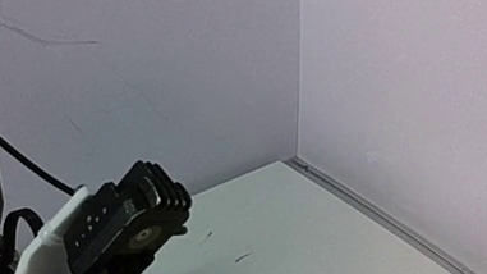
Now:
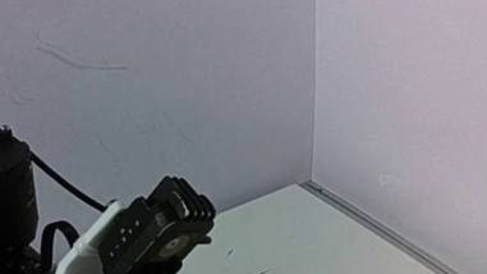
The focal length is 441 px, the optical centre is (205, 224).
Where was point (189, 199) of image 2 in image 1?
moved
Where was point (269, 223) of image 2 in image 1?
[251, 203]
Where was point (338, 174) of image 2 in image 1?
[324, 151]
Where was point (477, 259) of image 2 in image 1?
[471, 242]
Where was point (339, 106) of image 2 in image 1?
[325, 80]
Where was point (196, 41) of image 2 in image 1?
[170, 12]
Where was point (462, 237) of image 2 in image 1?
[455, 219]
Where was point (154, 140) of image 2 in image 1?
[127, 117]
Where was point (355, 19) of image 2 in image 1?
out of view
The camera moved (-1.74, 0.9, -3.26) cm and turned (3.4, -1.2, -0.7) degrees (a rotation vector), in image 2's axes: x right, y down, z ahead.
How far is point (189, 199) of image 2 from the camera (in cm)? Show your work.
Match in image 1: it moved, so can't triangulate
Estimated depth ≈ 18.9 cm
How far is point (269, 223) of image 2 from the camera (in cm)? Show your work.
Match in image 1: (251, 203)
Lens distortion: small
Without the rotation = (251, 203) rotated by (-3.4, 1.2, 0.7) degrees = (260, 230)
Parallax in x = 260 - 269 = -9 px, too small to triangulate
Estimated depth ≈ 66.3 cm
